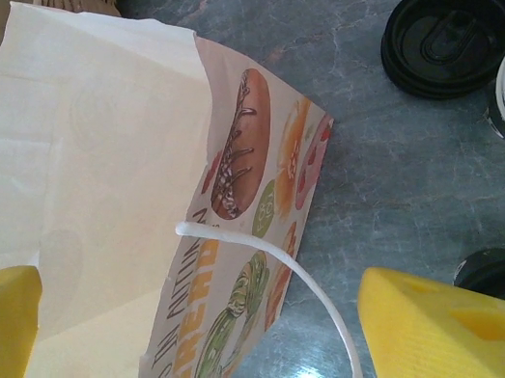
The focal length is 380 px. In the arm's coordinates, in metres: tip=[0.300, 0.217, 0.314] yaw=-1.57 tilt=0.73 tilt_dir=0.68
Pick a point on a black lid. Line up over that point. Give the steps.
Black lid: pixel (443, 38)
Where the gripper would land: (359, 206)
Error right in the image ~ 0.073 m
Error up in the image ~ 0.137 m
Image right, in the arm's axes = (cos(yaw), sin(yaw)) = (cos(-1.57), sin(-1.57)) = (0.001, -1.000)
Image up, in the arm's axes = (-sin(yaw), cos(yaw)) = (1.000, 0.001)
Move = error right * image right + error up * image up = 0.073 * (0.001, -1.000) + 0.137 * (1.000, 0.001) = (0.137, -0.073) m
Target = tip + move = (0.300, 0.217) + (0.137, -0.073) = (0.437, 0.144) m
Length of the move = sqrt(0.137**2 + (-0.073)**2) = 0.155 m
Lined up before moving (within 0.02 m)? 0.155 >= 0.02, so no
